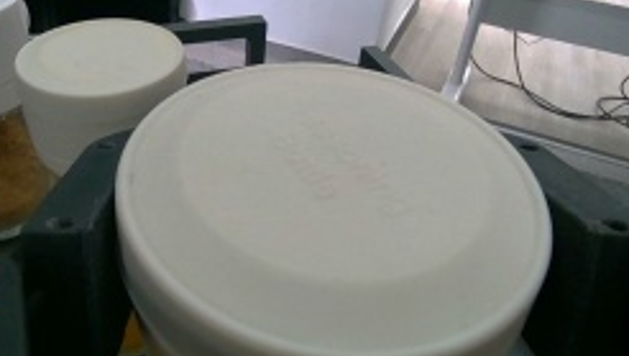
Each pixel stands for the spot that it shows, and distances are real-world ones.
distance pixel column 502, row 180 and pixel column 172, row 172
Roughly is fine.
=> 46 mm
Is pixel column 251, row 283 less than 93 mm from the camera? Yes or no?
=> yes
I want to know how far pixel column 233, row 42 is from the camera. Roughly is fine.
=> 425 mm
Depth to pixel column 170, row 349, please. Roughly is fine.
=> 67 mm
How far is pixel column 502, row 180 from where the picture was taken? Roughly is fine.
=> 81 mm
